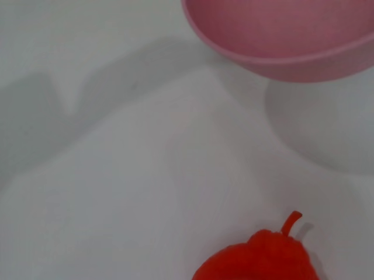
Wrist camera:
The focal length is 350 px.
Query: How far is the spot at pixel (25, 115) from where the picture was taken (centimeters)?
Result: 31.5 cm
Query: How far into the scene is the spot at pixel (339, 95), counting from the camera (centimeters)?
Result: 23.9 cm
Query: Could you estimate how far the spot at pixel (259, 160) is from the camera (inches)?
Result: 9.3 in
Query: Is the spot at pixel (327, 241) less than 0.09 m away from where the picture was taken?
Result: no
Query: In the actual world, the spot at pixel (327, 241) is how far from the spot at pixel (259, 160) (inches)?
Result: 2.5 in
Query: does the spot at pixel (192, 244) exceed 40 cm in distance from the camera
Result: no
